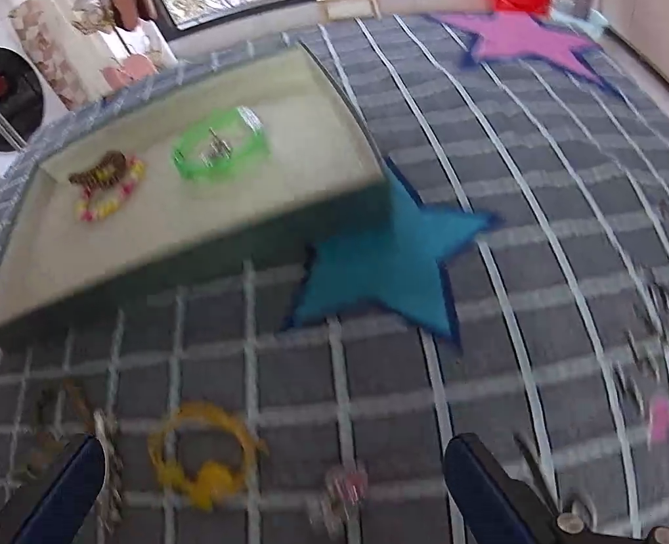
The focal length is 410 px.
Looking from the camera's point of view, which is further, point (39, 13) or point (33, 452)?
point (39, 13)

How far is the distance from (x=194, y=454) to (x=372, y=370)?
0.09m

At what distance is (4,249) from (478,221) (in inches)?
13.89

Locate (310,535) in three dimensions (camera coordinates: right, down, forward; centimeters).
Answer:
(-0.7, 10.7, 14.0)

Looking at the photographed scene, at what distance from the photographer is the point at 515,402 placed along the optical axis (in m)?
0.16

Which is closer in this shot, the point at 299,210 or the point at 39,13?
the point at 299,210

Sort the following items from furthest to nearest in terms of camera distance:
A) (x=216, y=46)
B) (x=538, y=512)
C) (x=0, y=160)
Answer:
(x=216, y=46), (x=0, y=160), (x=538, y=512)

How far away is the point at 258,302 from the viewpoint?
210 millimetres

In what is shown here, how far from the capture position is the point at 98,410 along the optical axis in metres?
0.19

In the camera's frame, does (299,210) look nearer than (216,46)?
Yes

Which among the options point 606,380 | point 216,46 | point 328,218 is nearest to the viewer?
point 606,380

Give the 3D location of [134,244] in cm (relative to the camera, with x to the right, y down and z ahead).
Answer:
(-13.6, -2.2, 25.2)

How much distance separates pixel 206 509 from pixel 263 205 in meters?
0.18

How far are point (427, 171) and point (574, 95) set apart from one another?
0.579ft

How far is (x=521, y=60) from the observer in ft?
1.04

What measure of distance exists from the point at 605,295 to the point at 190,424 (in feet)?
0.73

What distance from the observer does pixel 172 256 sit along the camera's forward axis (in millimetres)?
201

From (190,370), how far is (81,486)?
120 millimetres

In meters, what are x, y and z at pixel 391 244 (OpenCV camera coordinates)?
(0.031, -0.015, 0.218)

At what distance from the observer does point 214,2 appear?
166.3cm

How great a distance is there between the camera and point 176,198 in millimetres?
270

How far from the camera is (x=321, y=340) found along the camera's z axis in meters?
0.19

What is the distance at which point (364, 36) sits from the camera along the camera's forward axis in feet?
1.24
